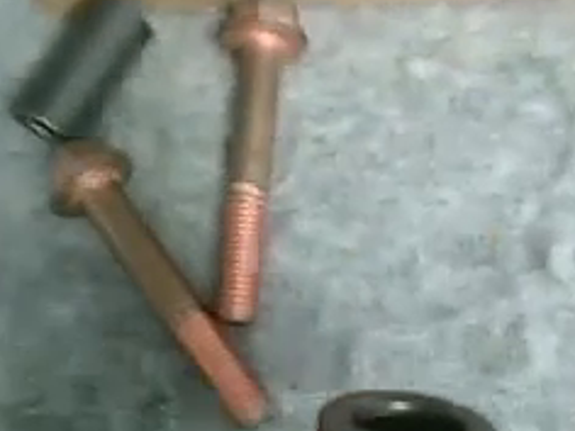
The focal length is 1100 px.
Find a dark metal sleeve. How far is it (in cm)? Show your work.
Position in the image: (64, 93)
Edges: (49, 46), (118, 86)
Size in pixels = √((118 − 49)² + (86 − 46)²) = 80 px
True size ≈ 1.7 cm
Depth = focal length × true size / size in pixels = 1100 × 1.7 / 80 = 23.4 cm
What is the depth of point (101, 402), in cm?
23.8
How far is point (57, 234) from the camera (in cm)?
25.0
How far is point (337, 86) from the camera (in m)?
0.26
